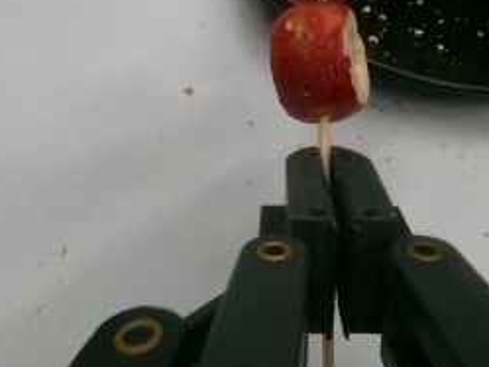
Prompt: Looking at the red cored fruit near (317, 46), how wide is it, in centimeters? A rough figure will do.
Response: 2

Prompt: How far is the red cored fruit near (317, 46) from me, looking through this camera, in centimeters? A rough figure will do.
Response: 8

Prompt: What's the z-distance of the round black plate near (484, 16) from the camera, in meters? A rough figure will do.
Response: 0.24

